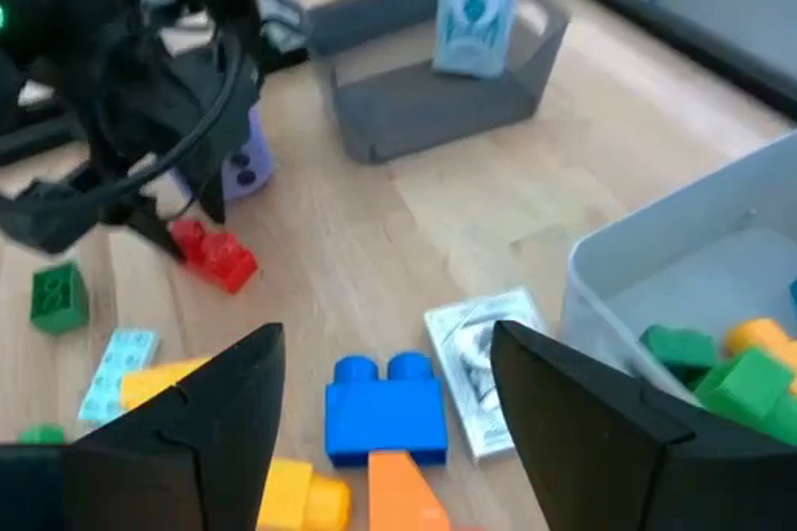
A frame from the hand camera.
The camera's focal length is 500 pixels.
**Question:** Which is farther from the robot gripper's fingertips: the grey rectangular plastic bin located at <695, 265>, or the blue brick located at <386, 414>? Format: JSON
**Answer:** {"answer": "grey rectangular plastic bin"}

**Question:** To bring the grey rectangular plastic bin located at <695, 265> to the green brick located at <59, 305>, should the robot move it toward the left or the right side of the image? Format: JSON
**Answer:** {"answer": "left"}

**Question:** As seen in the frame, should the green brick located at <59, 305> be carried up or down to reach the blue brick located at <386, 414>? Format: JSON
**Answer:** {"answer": "down"}

